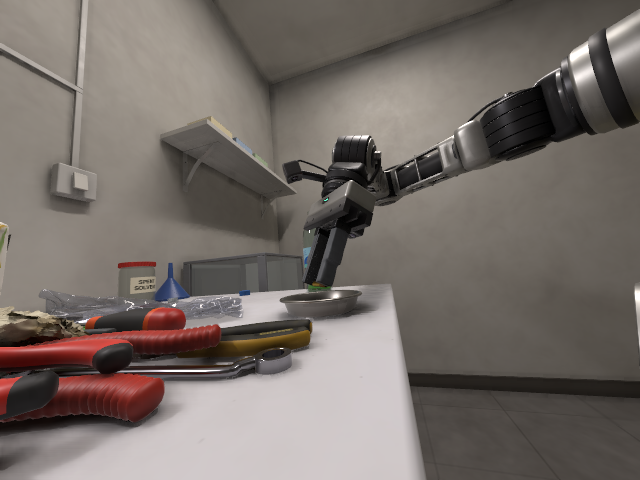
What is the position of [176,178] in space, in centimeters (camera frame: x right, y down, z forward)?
(-62.9, -27.0, 98.7)

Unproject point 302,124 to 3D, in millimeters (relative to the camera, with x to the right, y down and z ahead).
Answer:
(-148, -979, 1908)

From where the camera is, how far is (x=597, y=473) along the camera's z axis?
795 mm

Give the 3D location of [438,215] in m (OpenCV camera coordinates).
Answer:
(0.806, -0.167, 1.531)

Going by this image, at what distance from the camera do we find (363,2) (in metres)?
1.473

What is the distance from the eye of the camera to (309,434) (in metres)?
0.074

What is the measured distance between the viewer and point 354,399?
9.1 cm

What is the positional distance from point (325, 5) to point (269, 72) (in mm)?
656

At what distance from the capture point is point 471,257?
1449 mm

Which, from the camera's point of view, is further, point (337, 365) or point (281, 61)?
point (281, 61)

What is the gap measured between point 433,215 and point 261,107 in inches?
62.87

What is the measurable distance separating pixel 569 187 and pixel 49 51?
7.772 ft

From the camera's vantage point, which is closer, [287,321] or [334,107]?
[287,321]

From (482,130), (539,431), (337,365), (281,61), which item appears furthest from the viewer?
(281,61)

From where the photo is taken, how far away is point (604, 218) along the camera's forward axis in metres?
1.280

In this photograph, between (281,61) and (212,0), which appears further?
(281,61)

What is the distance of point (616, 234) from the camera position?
1258mm

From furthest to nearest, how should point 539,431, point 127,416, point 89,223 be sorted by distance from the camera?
point 539,431
point 89,223
point 127,416

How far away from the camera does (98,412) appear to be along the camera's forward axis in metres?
0.090

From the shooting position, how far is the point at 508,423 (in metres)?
1.066

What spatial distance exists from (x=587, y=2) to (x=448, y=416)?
2.615 meters

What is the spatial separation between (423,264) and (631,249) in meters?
1.054

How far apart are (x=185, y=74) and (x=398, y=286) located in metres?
1.718
